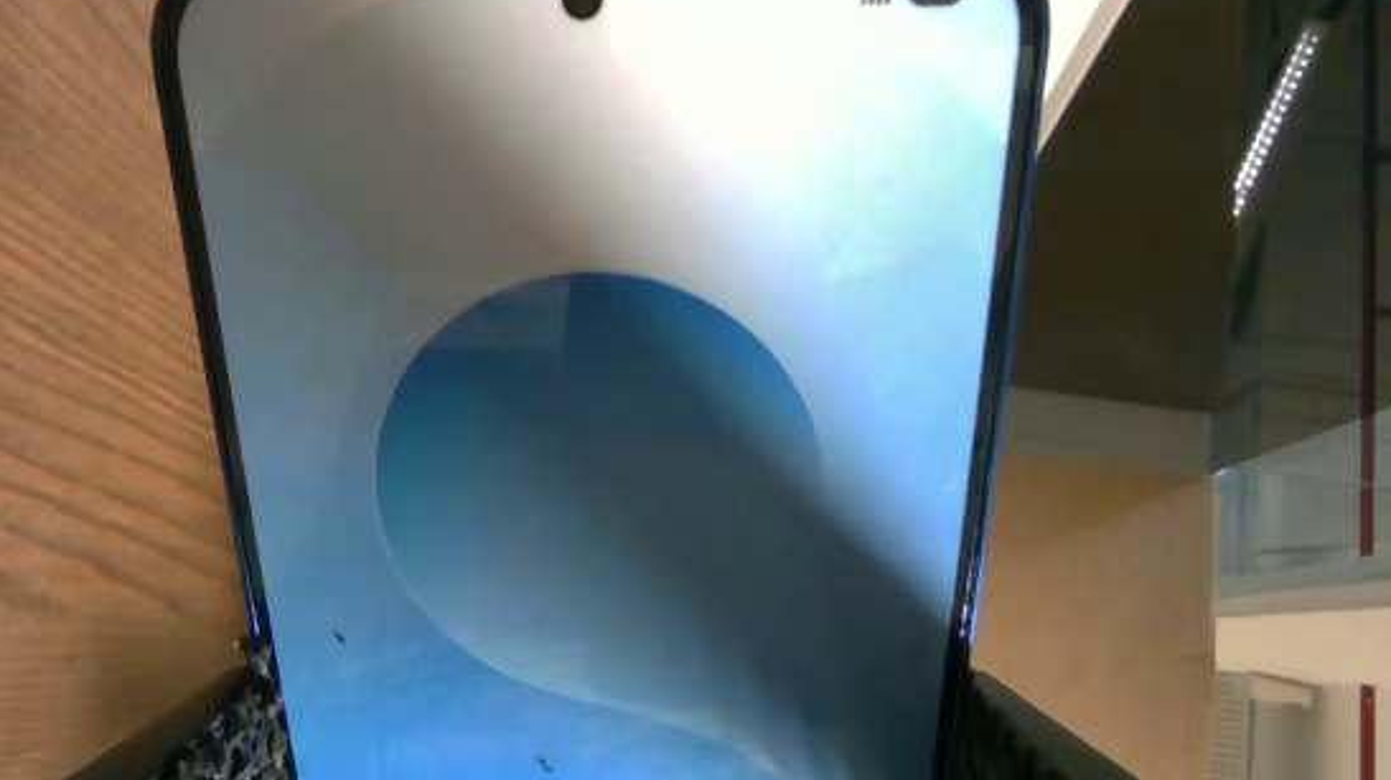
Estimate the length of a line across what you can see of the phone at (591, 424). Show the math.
Actual size ≈ 7.3 cm
Opposite edges: (217, 424), (993, 424)
Size in pixels = 993 - 217 = 776 px
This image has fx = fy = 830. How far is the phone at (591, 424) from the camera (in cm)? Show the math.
Depth = focal length × actual size / size in pixels = 830 × 7.3 / 776 = 7.8 cm
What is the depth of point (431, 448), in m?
0.079
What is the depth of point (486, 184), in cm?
7.1
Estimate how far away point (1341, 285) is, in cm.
262.6
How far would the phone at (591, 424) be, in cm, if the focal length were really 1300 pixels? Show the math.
Depth = focal length × actual size / size in pixels = 1300 × 7.3 / 776 = 12.2 cm
